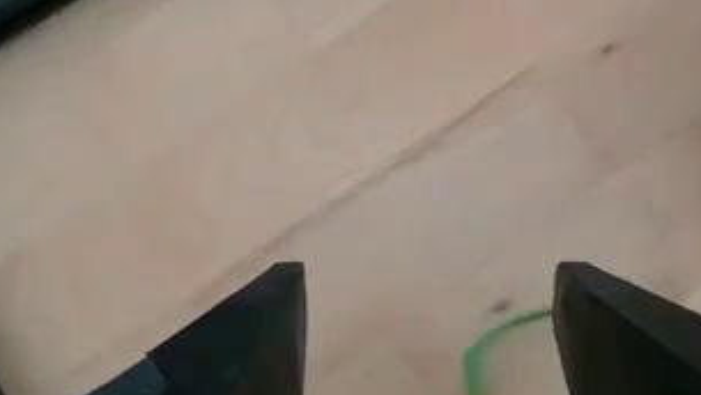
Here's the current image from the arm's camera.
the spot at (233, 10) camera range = 0.27 m.
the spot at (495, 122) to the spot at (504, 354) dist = 0.08 m.
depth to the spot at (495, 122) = 0.26 m.
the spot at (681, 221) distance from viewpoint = 0.25 m.
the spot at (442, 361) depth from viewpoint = 0.24 m.
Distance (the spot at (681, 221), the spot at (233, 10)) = 0.17 m.
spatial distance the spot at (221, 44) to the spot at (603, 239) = 0.15 m.
